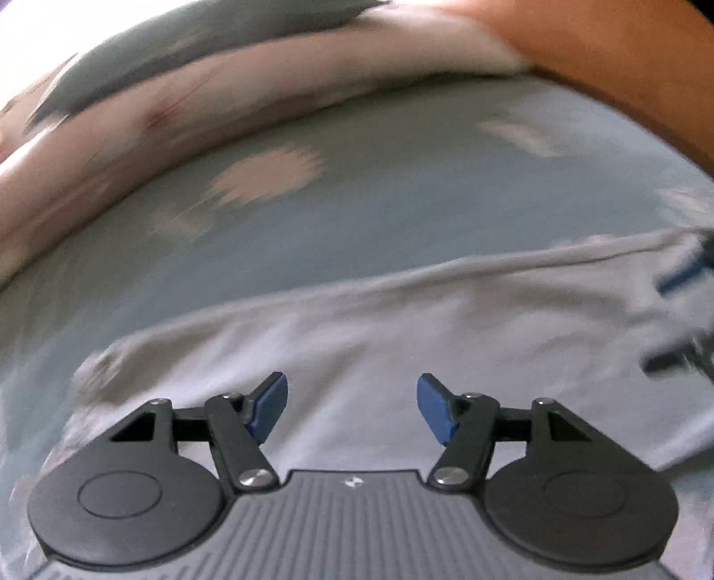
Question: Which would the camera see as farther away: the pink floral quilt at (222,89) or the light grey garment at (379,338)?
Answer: the pink floral quilt

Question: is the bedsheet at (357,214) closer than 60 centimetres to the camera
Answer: yep

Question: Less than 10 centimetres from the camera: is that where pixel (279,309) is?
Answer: nope

